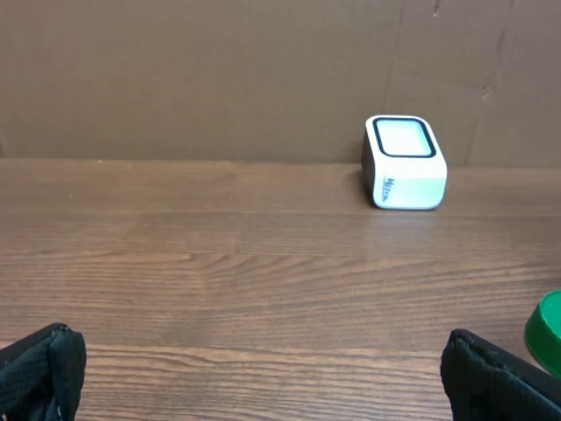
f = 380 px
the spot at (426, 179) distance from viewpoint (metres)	0.481
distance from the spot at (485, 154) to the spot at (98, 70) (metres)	0.637
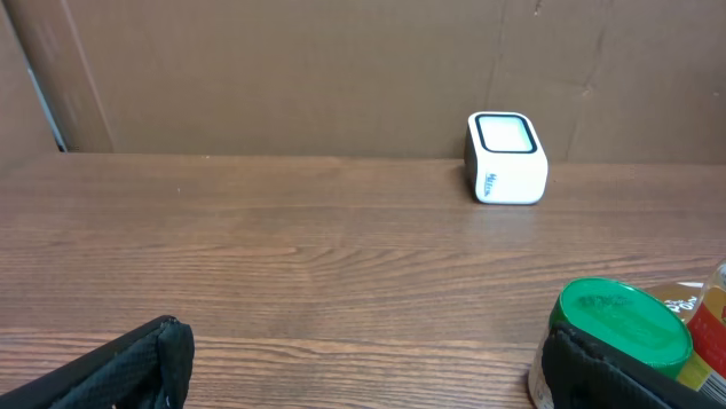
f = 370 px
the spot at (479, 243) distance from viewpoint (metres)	0.417
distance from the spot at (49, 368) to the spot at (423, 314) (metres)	0.293
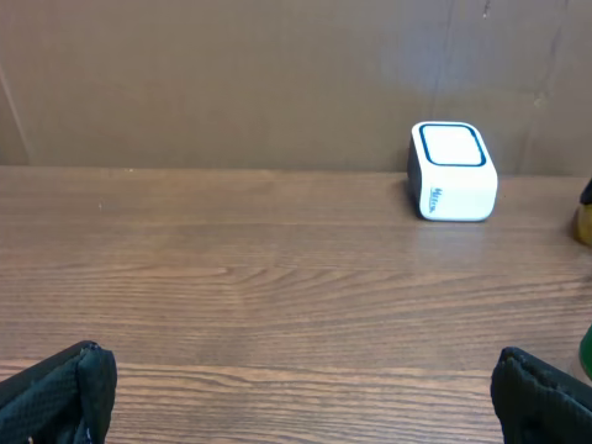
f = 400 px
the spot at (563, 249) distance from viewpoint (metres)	0.440
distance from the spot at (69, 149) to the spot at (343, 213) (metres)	0.485
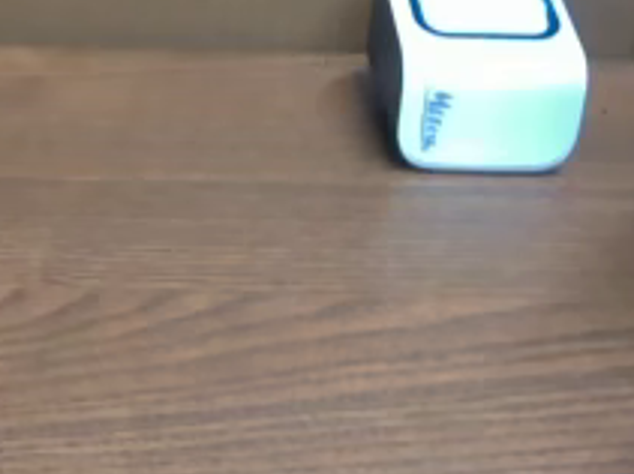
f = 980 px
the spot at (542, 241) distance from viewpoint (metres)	0.476
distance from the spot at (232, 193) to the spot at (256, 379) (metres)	0.133
